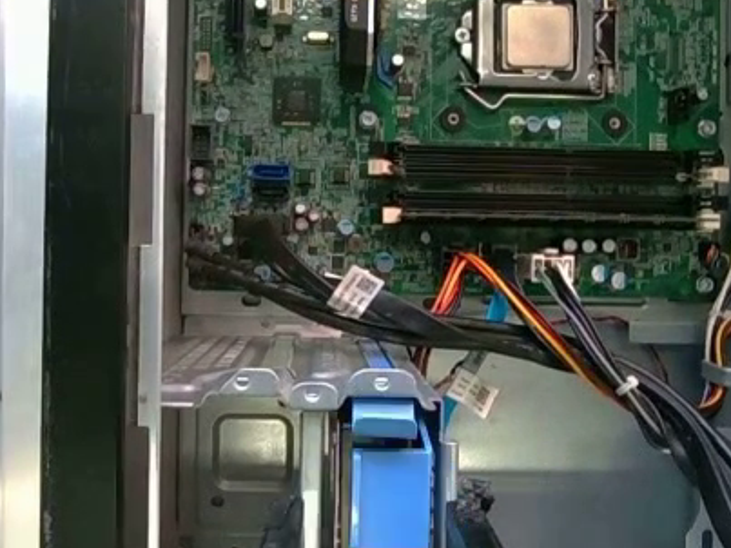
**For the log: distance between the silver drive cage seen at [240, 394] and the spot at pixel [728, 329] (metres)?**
Approximately 0.233 m

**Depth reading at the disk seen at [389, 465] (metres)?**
Approximately 0.189 m

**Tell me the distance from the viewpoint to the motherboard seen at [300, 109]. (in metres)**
Approximately 0.322 m

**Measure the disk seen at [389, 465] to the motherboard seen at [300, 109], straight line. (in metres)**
Approximately 0.186 m

